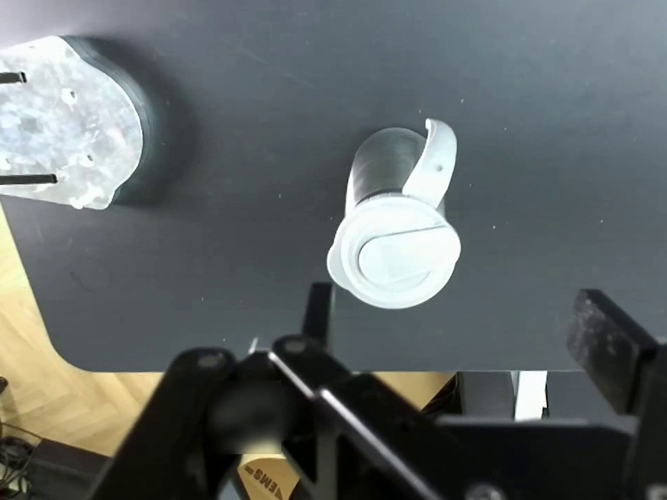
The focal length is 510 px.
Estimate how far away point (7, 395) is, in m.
1.77
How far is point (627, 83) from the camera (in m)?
0.53
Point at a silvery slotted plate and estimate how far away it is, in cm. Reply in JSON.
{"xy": [54, 123], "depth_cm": 56.5}
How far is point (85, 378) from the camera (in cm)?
172.0
